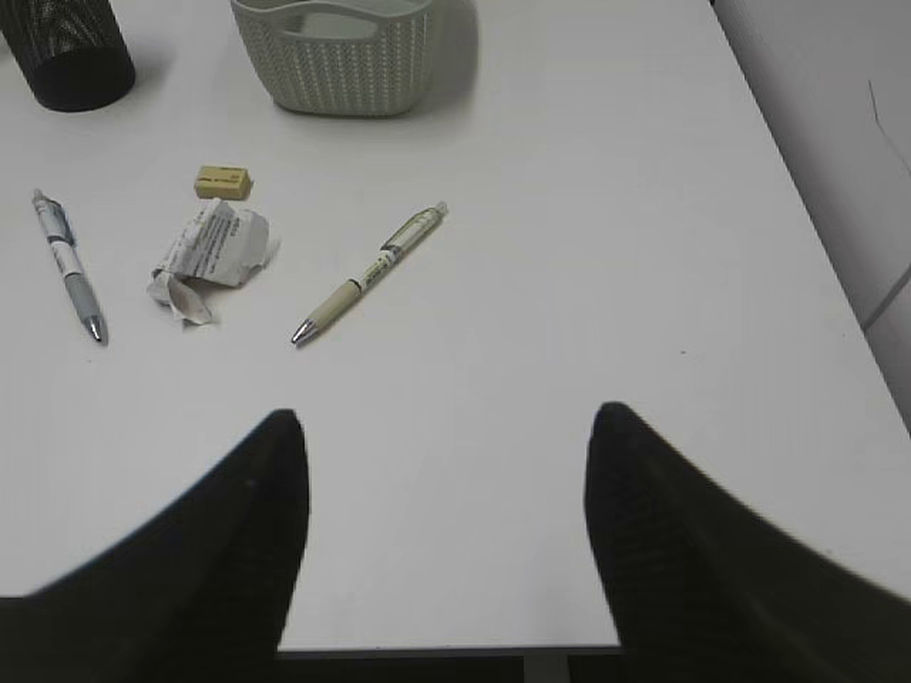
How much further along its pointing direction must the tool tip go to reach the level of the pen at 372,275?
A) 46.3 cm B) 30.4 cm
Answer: B
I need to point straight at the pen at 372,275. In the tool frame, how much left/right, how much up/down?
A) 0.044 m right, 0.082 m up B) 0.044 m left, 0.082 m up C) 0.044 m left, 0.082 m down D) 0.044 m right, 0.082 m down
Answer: C
